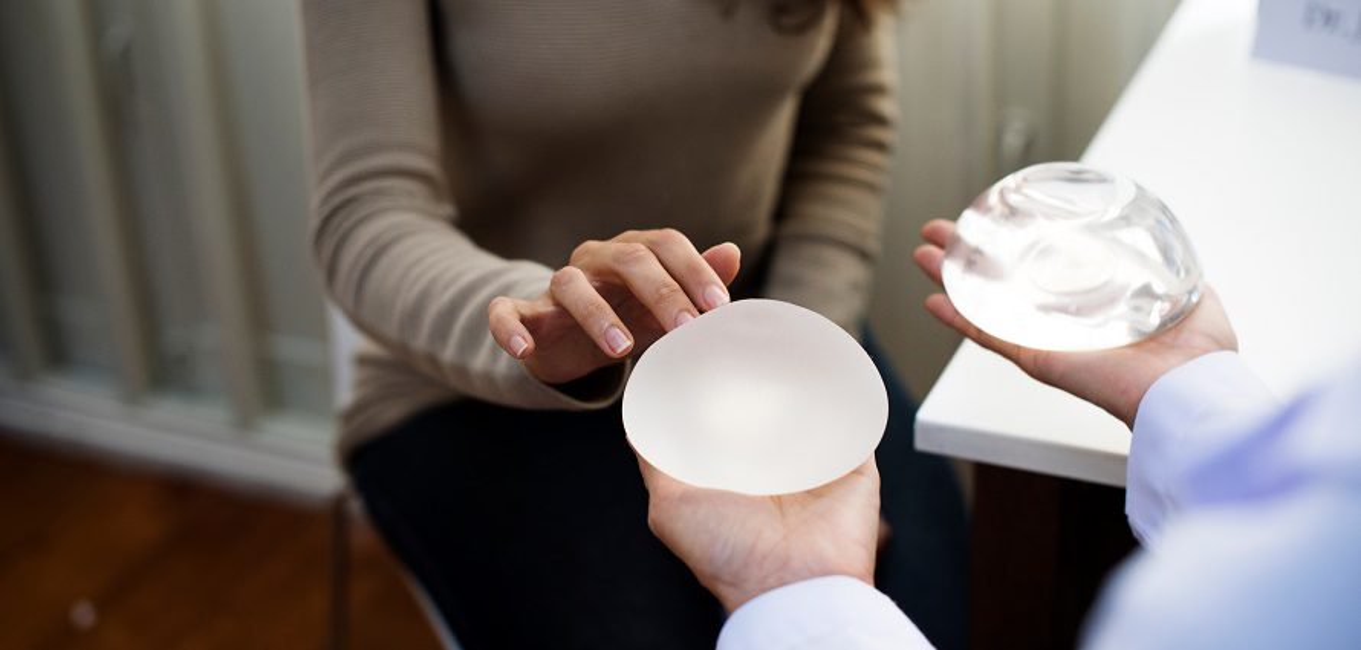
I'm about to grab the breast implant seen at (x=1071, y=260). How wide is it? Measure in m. 0.12m
